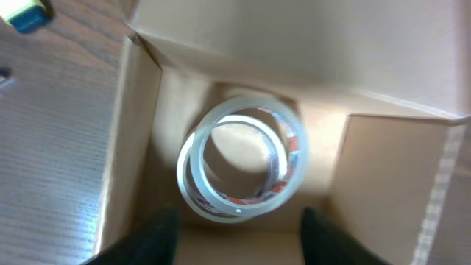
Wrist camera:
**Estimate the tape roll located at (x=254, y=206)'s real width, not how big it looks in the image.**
96 mm wide.

